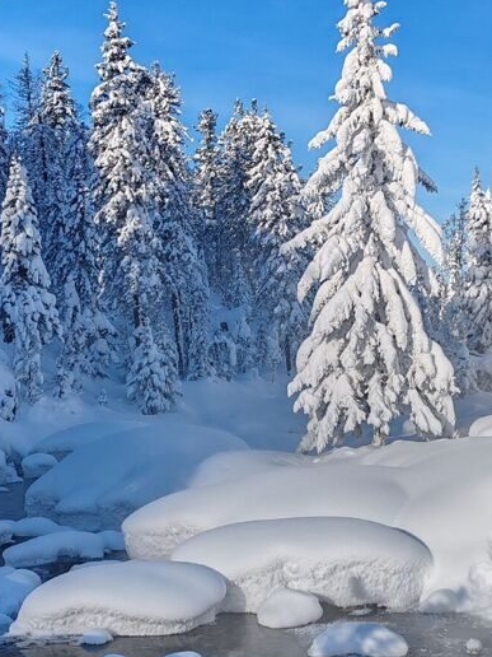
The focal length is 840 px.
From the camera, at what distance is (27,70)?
65553 millimetres

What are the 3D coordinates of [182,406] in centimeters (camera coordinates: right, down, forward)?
(-307, 380, 3987)

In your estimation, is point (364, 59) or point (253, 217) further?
point (253, 217)

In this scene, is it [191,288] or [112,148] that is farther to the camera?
[191,288]

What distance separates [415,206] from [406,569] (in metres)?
11.2

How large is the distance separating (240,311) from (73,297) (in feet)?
51.0

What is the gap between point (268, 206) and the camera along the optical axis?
4420cm

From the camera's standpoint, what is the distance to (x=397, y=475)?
18.2m

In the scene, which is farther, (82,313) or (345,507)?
(82,313)

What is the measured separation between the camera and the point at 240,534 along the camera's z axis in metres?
15.3

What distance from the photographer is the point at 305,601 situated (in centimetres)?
1381

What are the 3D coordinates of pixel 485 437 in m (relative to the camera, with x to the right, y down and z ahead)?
(5.52, 2.56, 19.63)

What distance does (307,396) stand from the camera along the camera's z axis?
2314 centimetres

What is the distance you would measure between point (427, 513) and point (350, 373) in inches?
283

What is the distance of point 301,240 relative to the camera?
23646mm

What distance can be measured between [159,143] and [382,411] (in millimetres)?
23926

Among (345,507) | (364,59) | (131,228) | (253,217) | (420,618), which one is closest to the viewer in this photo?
(420,618)

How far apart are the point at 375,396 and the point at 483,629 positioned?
10.0 m

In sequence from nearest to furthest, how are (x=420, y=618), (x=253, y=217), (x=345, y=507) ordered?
(x=420, y=618), (x=345, y=507), (x=253, y=217)

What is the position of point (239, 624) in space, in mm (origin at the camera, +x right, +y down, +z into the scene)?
(-107, 4980, 13750)

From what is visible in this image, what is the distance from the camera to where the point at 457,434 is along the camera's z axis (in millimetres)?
24612

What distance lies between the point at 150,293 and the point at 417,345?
693 inches

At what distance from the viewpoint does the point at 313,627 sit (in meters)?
13.4
